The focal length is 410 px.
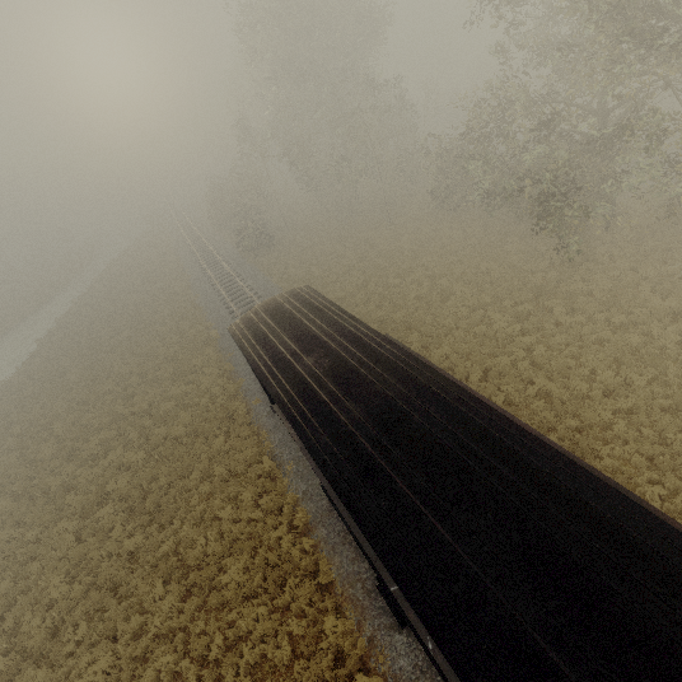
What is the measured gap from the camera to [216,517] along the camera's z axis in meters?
15.3

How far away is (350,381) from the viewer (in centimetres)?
986

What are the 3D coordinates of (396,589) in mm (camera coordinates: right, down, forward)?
(823, 3667, 6115)

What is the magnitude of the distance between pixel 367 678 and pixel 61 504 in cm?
1601

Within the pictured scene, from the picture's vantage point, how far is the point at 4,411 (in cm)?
2829

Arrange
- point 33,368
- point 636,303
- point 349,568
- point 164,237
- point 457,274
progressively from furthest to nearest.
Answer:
point 164,237 > point 33,368 > point 457,274 > point 636,303 > point 349,568

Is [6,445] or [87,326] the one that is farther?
[87,326]

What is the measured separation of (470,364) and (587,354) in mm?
4240

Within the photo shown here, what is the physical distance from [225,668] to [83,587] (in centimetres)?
702

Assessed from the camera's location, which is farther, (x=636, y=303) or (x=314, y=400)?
(x=636, y=303)

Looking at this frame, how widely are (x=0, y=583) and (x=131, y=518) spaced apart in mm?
5055

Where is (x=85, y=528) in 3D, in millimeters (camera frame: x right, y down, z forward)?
(-10484, 7678, 16981)

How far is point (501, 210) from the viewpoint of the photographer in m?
27.7

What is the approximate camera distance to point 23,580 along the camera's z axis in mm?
15603

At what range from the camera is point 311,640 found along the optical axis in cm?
1069

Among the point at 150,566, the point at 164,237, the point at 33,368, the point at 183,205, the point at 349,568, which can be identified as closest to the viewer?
the point at 349,568

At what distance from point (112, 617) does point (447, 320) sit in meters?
16.7

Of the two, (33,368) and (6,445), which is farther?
(33,368)

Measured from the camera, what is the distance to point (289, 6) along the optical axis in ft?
87.1

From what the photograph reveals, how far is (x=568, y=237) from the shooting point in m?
21.5

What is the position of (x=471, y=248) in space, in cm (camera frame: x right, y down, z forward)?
(793, -565, 2454)

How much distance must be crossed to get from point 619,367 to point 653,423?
280 cm
